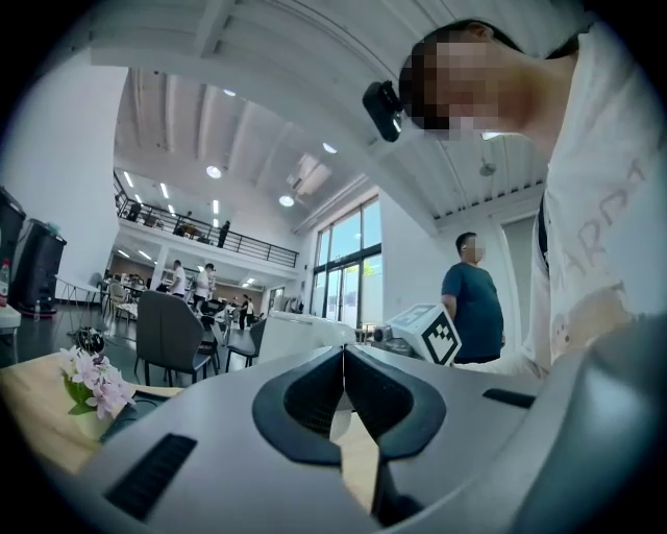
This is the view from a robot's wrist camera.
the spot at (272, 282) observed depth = 19 feet
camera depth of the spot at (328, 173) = 15 feet
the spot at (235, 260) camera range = 16 feet
